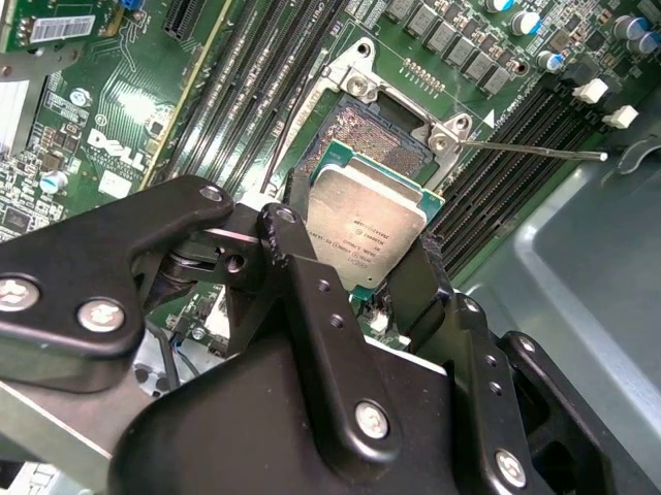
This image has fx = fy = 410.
Could you check which is nearer to the camera, the spot at (380, 110) or the thin locking lever located at (537, 152)?
=> The thin locking lever located at (537, 152)
Is the spot at (53, 340) or the spot at (161, 31) the nearer one?
=> The spot at (53, 340)
Which has the lower depth value, the spot at (635, 140) or the spot at (397, 292)?
=> The spot at (397, 292)
